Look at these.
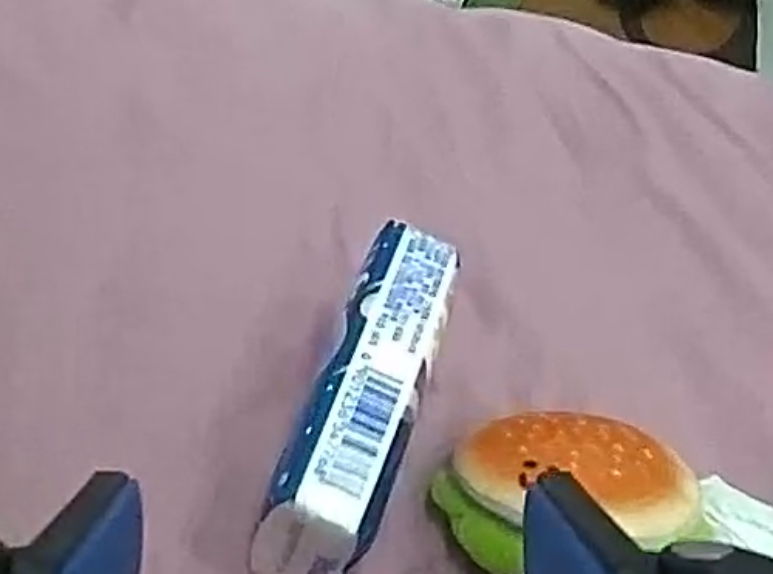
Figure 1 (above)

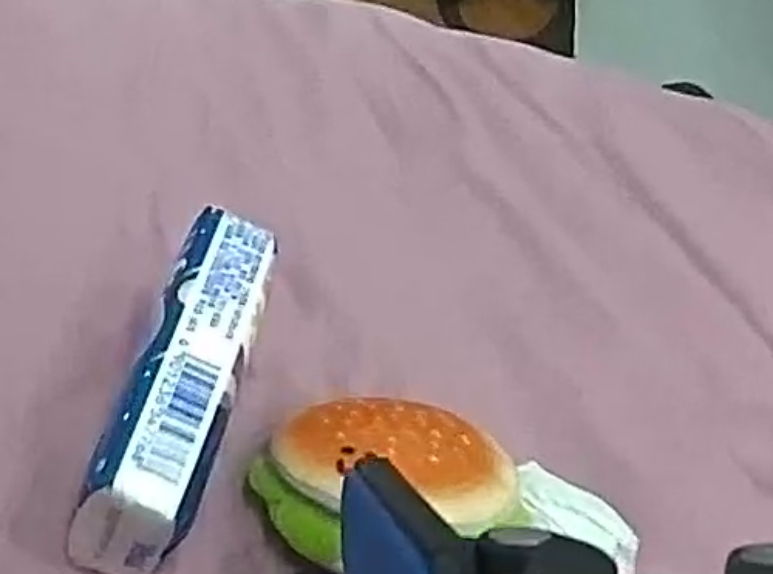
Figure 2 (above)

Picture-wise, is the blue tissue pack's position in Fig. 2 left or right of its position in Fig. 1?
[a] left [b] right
[a] left
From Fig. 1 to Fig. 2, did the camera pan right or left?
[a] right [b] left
[a] right
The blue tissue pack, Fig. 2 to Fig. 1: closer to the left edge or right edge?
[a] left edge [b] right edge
[b] right edge
